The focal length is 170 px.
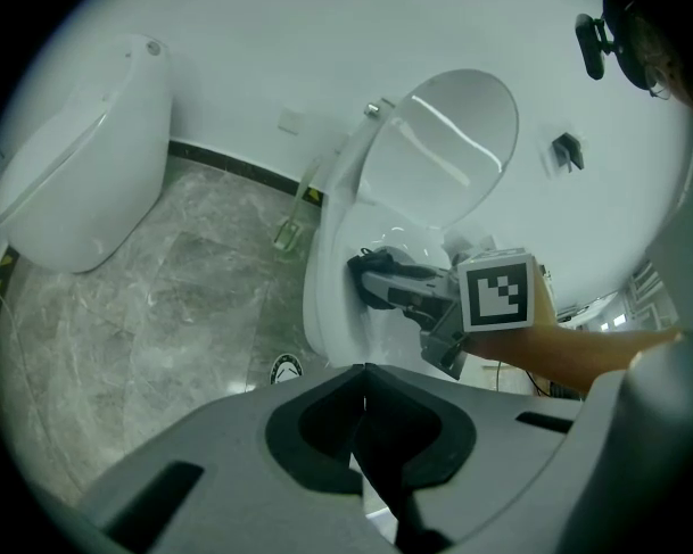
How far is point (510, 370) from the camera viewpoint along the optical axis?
1.282 metres

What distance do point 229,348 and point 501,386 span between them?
213.9cm

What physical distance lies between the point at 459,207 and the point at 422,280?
378mm

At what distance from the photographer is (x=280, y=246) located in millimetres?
634

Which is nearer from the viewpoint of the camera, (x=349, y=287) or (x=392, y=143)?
(x=349, y=287)

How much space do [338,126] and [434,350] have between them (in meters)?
0.756

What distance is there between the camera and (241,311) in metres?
0.533

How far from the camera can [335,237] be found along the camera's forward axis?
12.59 inches

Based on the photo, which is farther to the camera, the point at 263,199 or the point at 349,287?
the point at 263,199

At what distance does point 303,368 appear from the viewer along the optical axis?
0.547 m

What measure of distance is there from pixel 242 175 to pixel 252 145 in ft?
0.568

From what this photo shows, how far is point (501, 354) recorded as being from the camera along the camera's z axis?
0.143 metres

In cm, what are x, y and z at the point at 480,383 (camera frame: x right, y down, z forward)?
(101.9, 82.8, 96.5)

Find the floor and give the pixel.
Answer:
[159,308]

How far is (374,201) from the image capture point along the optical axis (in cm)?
36.9

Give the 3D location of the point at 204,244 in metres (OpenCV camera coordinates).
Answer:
(-0.534, -0.124, 0.547)

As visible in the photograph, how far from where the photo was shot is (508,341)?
0.441 feet

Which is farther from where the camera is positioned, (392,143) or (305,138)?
(305,138)
